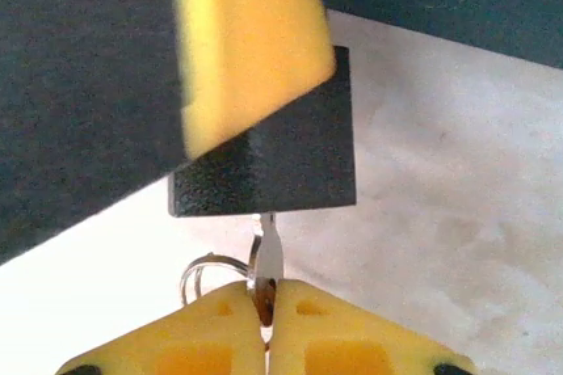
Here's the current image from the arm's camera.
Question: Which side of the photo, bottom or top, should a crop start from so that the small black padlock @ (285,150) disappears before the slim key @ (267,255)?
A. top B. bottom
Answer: A.

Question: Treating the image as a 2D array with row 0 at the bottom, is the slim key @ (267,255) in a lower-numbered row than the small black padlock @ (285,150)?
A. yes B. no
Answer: A.

